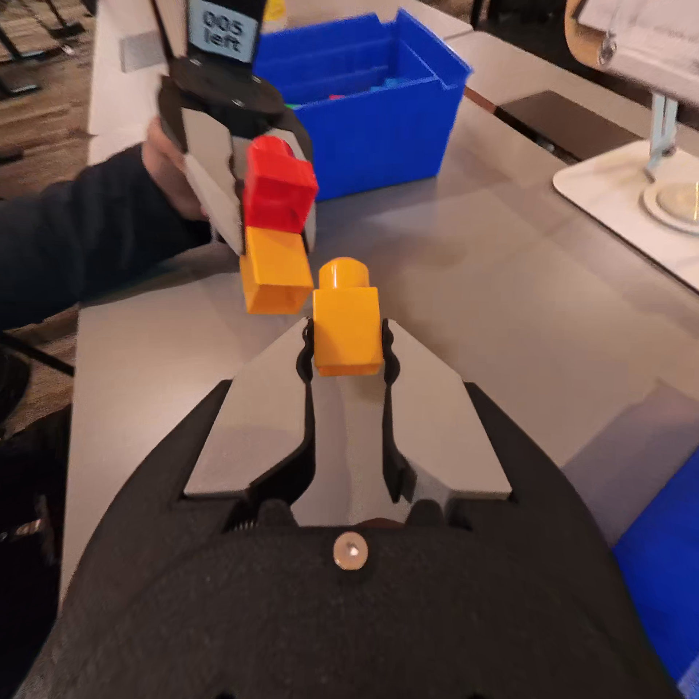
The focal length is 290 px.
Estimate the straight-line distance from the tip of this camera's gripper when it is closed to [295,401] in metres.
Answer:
0.075

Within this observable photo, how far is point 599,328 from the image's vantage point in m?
0.249

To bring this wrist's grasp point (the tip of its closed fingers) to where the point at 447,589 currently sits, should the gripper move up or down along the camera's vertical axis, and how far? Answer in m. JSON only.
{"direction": "down", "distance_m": 0.052}

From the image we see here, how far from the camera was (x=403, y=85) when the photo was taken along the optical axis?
269mm

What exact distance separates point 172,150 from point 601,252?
0.389 m

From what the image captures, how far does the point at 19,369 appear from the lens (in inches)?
45.06

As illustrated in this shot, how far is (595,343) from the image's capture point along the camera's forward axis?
0.243m

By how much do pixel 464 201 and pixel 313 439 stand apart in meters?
0.359

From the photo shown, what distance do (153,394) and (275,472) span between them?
239mm

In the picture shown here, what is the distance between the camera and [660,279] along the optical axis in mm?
267

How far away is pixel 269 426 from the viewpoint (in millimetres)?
78

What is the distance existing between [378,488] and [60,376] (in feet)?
4.982

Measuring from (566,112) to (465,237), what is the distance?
11.93 inches

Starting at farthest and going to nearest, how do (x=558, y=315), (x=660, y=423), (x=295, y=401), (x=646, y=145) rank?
(x=646, y=145)
(x=558, y=315)
(x=660, y=423)
(x=295, y=401)

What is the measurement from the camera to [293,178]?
0.473 ft

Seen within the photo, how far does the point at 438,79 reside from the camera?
271 mm

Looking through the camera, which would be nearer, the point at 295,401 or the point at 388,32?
the point at 295,401

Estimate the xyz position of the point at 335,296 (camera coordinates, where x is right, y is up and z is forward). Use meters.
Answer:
(-0.007, 0.025, 0.139)

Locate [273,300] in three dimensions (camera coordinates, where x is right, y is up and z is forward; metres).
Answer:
(-0.043, 0.028, 0.168)

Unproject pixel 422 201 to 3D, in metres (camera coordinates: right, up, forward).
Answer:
(0.086, 0.175, 0.347)

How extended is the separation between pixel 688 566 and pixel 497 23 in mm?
2155

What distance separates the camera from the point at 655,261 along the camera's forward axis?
0.908 feet

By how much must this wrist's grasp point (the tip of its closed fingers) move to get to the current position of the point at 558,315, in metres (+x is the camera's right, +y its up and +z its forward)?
(0.184, 0.015, 0.105)

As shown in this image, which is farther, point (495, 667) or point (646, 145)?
point (646, 145)

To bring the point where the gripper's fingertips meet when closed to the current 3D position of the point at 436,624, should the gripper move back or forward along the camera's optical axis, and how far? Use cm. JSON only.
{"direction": "back", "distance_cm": 11.1}

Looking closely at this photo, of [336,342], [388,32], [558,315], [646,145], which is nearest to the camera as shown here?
[336,342]
